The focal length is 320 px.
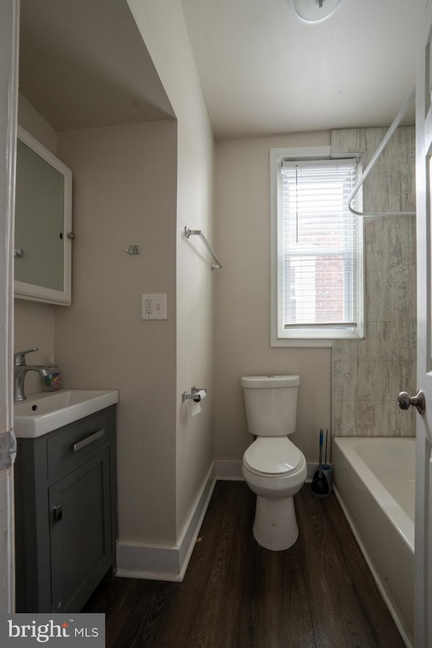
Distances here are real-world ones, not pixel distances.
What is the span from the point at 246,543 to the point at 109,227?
5.59 feet

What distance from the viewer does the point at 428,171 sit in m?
0.90

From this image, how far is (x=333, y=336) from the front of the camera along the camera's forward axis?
2.34 metres

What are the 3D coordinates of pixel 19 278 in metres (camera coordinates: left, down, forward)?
(0.74, -0.17, 1.21)

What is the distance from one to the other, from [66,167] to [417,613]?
2.06 meters

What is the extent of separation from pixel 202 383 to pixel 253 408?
0.42 m

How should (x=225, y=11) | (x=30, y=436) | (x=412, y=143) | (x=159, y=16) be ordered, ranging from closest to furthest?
(x=30, y=436), (x=159, y=16), (x=225, y=11), (x=412, y=143)

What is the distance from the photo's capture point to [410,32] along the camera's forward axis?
5.23ft

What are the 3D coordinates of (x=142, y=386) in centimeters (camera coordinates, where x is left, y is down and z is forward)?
(33, 28, 144)

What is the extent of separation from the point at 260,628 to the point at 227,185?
2502mm

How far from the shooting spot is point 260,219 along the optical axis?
7.88 ft

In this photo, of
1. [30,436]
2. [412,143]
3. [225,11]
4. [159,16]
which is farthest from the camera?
[412,143]

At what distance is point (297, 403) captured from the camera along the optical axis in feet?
7.58

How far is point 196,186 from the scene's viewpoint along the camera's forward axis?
71.2 inches

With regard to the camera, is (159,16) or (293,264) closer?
(159,16)

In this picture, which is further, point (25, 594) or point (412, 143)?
point (412, 143)

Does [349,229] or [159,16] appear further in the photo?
[349,229]

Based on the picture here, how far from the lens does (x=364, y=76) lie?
187 cm

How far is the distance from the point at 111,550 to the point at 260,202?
2.28 metres

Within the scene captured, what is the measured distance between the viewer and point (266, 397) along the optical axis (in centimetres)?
213

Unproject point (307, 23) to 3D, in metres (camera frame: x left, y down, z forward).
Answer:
(-0.41, -1.35, 1.44)

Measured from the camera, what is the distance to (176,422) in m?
1.44

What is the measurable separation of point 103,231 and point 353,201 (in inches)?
72.6
